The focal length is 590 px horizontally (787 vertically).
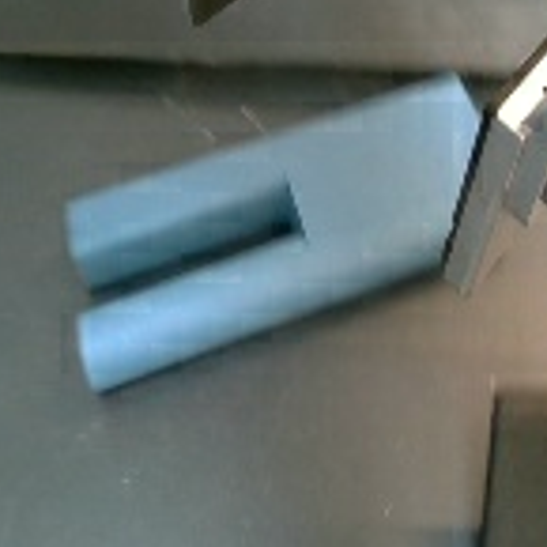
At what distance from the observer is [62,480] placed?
184 mm

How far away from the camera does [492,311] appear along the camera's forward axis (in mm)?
204

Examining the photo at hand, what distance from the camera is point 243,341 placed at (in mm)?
202

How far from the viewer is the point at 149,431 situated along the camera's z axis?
0.190 meters

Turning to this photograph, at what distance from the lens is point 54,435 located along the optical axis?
191 mm

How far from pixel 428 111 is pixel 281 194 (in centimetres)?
6.1

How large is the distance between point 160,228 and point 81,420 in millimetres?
53

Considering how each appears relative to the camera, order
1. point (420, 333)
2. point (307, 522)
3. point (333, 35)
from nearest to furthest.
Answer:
1. point (307, 522)
2. point (420, 333)
3. point (333, 35)

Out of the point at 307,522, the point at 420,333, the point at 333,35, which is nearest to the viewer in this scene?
the point at 307,522

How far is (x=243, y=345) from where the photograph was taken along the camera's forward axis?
20.2 cm

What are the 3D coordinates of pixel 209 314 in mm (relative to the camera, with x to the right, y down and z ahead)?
(-20, 10, 187)

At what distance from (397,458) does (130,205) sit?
0.354ft

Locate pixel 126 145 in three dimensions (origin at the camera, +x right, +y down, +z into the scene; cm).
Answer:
(-6.0, -4.0, 24.2)

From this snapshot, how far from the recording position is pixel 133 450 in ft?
0.615

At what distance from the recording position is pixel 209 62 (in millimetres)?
247

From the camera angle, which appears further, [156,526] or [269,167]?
[269,167]

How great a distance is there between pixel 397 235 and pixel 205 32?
10.9 cm

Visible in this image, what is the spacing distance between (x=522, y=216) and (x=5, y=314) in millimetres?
172

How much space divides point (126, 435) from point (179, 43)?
0.410 ft

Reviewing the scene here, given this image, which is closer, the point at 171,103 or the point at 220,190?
the point at 220,190

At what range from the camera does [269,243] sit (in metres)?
0.216

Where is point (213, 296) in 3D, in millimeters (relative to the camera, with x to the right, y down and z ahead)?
(-19, 5, 188)

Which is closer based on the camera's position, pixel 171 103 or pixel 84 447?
pixel 84 447
